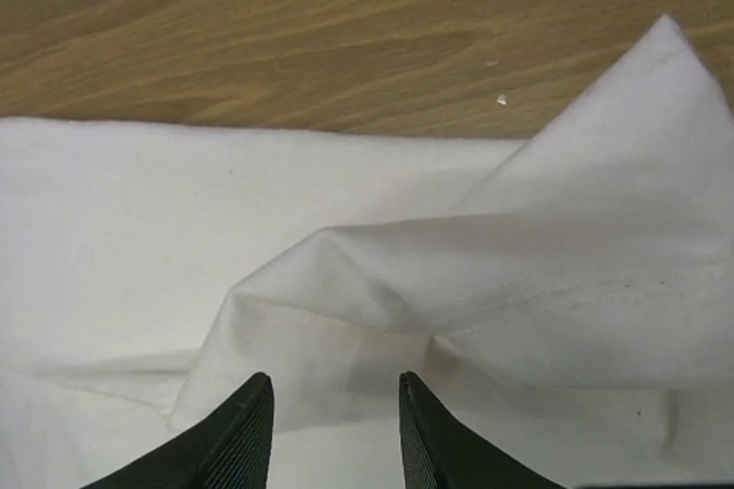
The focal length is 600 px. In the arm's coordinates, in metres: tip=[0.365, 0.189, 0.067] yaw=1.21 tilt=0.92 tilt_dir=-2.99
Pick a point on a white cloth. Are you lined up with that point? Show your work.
White cloth: at (613, 289)
Going straight down, the gripper lands at: (414, 359)
Gap right in the picture: about 0.060 m
Gap up in the picture: about 0.025 m
Picture right, in the arm's axes = (cos(yaw), sin(yaw)) = (cos(1.21), sin(1.21)) = (0.353, 0.936)
Picture up, in the arm's axes = (-sin(yaw), cos(yaw)) = (-0.936, 0.353)
Move = gap right * picture right + gap up * picture up = 0.060 * (0.353, 0.936) + 0.025 * (-0.936, 0.353) = (-0.002, 0.065) m
Goal = tip + move = (0.365, 0.189) + (-0.002, 0.065) = (0.363, 0.254) m
Distance to move = sqrt((-0.002)^2 + 0.065^2) = 0.065 m
Lined up (within 0.02 m)? 0.065 >= 0.02, so no
